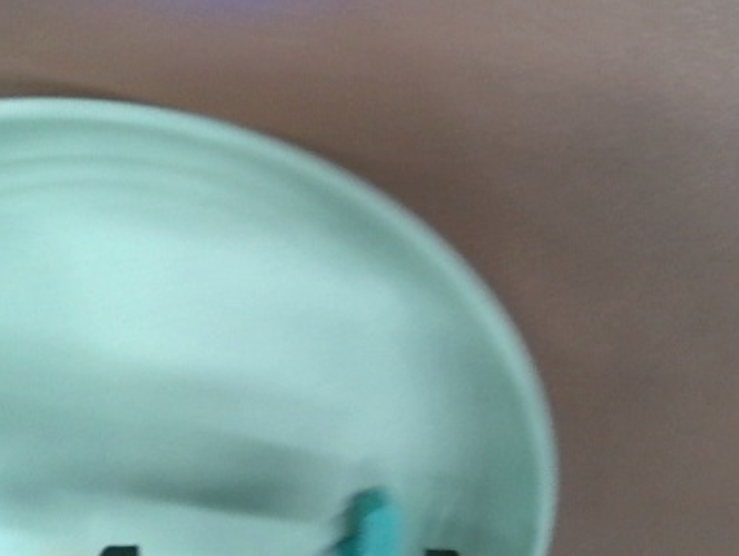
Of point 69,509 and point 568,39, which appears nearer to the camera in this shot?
point 568,39

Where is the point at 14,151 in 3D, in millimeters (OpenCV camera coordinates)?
(-64, -23, 131)

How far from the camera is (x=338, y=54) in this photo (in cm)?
14.8

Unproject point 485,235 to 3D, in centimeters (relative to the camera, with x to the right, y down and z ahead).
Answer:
(2.6, -0.9, 16.8)

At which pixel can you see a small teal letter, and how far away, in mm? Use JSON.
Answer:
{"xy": [373, 537], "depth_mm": 187}

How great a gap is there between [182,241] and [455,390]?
69mm

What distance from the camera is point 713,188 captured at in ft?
0.56

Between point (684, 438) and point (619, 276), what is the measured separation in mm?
55

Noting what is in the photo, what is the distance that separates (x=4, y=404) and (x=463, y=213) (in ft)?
0.36

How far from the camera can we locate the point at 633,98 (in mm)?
161

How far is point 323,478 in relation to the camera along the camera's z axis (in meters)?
0.18

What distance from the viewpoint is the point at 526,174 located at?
0.538ft

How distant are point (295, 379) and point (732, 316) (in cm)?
10.9

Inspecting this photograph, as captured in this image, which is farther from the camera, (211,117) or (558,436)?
(558,436)

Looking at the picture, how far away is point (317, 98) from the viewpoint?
0.495 feet

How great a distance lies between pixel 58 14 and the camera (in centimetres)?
13.8

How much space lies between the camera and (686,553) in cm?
21.7

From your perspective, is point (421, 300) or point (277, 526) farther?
point (277, 526)

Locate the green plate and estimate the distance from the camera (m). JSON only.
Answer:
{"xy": [102, 295], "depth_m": 0.154}
